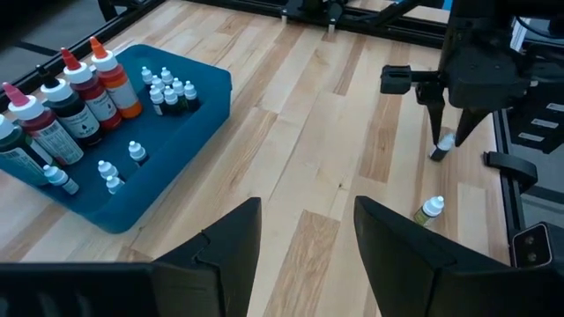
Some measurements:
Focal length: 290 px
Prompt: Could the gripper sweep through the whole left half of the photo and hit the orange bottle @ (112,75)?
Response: yes

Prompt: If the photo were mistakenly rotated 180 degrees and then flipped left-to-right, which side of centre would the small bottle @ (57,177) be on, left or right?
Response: left

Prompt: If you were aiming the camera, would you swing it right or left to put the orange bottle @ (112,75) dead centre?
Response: left

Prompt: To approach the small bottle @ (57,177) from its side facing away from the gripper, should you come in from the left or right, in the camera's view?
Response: left

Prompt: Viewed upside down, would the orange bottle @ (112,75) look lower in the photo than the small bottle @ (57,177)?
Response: yes

